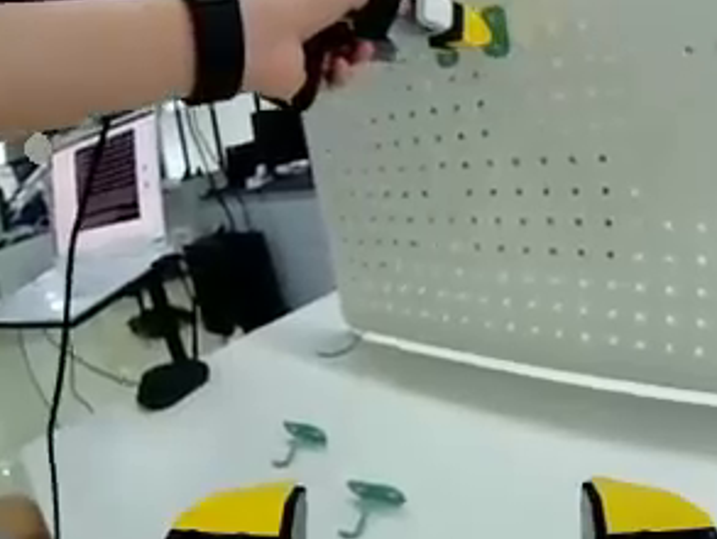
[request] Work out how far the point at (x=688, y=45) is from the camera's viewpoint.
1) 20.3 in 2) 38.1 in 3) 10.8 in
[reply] 3) 10.8 in
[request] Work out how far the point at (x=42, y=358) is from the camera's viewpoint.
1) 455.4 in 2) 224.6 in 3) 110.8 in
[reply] 3) 110.8 in
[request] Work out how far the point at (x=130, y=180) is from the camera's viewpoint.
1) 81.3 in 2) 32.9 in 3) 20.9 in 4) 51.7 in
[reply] 2) 32.9 in
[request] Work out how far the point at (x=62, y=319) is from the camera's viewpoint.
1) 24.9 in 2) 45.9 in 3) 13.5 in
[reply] 1) 24.9 in
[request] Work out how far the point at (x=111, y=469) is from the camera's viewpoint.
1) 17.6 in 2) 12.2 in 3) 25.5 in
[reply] 1) 17.6 in
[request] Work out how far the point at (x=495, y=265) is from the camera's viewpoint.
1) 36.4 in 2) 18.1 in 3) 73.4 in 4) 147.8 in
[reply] 2) 18.1 in
